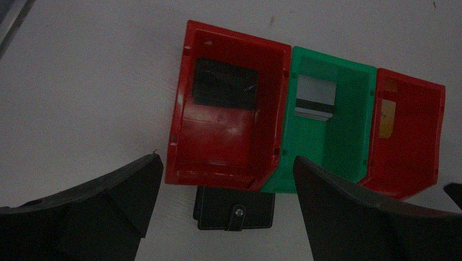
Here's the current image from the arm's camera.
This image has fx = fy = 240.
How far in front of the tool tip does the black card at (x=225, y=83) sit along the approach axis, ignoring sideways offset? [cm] It's 17.3 centimeters.
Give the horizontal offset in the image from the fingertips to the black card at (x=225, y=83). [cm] Roughly 0.9 centimeters left.
